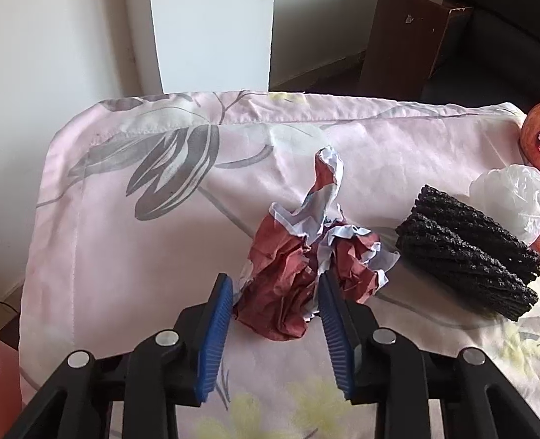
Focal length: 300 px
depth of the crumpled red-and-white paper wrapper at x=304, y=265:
127 mm.
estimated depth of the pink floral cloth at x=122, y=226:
167 mm.
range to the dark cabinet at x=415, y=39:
550 mm.
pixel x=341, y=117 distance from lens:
226 mm.
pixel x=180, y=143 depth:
201 mm.
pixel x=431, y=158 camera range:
219 mm.
